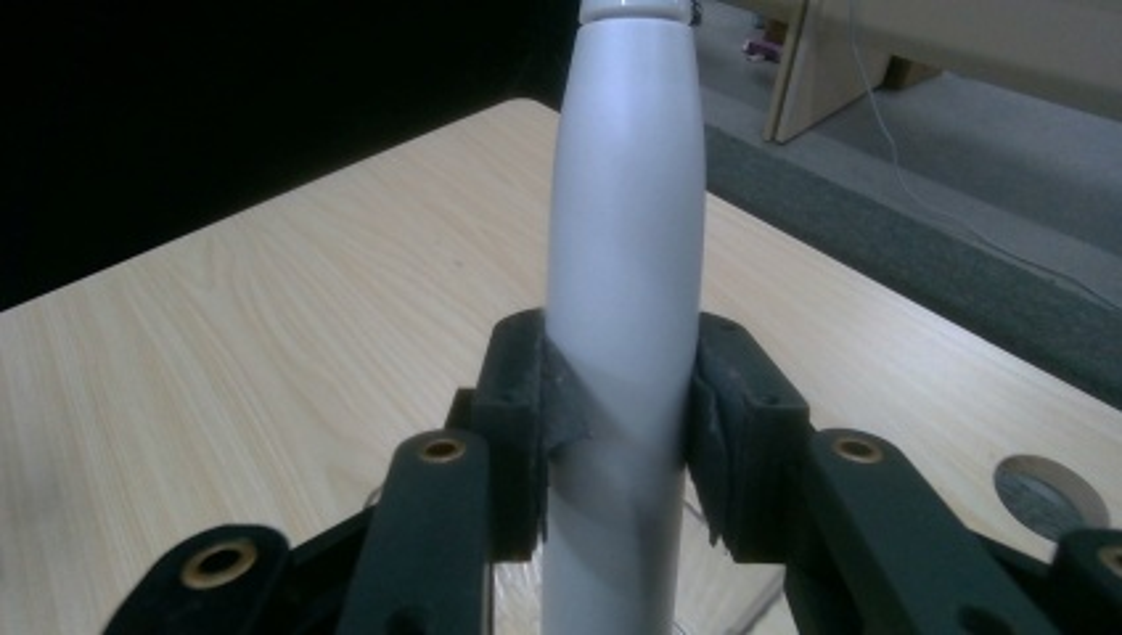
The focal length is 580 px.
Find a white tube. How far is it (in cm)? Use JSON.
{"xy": [628, 168], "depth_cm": 8.4}
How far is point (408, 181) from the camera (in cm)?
50.8
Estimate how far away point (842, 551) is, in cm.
5.8
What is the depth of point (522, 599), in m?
0.27
